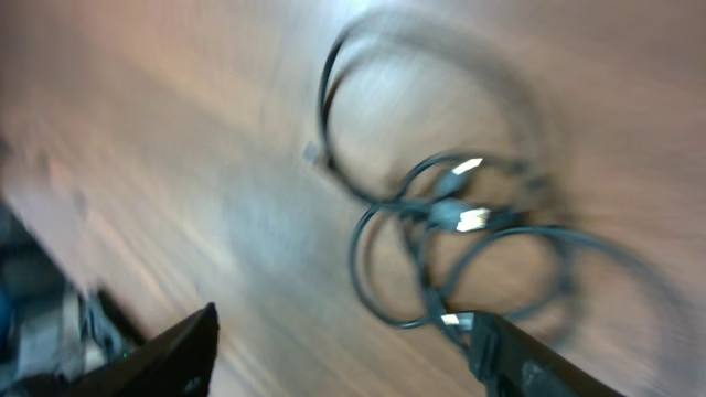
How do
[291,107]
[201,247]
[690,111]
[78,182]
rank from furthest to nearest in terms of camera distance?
[78,182] > [201,247] > [291,107] > [690,111]

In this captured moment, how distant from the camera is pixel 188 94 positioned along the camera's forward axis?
1.220 ft

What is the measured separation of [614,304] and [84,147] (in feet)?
2.057

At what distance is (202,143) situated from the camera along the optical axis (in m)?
0.372

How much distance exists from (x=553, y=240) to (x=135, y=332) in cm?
54.8

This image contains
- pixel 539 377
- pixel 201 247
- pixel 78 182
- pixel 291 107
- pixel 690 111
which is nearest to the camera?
pixel 539 377

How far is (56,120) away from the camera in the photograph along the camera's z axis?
0.537m

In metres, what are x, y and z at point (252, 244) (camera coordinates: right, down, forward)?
(-0.097, 0.047, 0.356)

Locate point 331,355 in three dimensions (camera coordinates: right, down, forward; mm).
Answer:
(-16, 144, 324)

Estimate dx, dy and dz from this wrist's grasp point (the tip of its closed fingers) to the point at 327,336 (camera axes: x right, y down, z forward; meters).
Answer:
(-0.020, 0.091, 0.228)

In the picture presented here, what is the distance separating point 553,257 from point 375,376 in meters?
0.175

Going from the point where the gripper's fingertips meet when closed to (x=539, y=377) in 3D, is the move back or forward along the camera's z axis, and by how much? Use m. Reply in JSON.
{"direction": "back", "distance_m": 0.029}

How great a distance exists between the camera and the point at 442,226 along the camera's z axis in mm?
252

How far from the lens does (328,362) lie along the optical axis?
0.327 m

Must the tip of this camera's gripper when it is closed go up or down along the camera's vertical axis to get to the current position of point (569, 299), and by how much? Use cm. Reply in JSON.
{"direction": "down", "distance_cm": 2.8}

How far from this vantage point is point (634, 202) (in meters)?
0.194

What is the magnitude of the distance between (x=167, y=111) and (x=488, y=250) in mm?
359

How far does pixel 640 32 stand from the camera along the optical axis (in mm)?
183

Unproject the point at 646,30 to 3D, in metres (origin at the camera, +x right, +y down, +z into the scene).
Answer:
(0.152, -0.086, 0.181)

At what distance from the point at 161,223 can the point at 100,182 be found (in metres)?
0.144

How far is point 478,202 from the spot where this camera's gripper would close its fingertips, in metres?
0.169

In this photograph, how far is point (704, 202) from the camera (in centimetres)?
18.0

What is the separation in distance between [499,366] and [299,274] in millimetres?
261

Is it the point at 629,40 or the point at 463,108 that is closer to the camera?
the point at 629,40

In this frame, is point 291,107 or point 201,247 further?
point 201,247

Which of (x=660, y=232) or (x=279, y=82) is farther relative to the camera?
(x=279, y=82)

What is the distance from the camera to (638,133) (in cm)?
18.9
